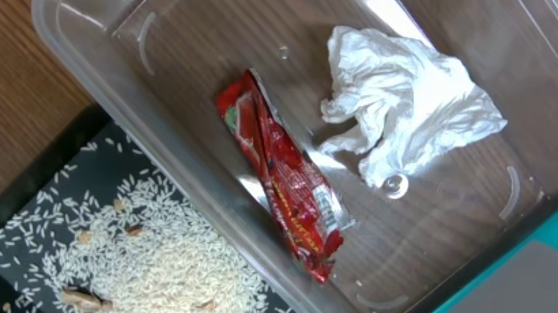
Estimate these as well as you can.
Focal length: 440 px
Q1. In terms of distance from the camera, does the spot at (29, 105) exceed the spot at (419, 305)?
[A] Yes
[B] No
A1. B

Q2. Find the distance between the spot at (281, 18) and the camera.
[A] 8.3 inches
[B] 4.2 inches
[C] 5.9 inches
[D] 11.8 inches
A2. D

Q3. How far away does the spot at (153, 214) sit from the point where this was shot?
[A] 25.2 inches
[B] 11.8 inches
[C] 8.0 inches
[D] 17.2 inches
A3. B

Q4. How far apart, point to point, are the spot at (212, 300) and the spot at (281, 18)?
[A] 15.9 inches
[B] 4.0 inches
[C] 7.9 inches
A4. C

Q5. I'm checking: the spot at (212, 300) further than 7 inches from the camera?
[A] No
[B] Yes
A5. B

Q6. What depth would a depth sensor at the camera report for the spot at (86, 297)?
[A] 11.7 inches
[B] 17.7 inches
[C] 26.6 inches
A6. A

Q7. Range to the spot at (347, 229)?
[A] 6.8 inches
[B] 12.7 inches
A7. B

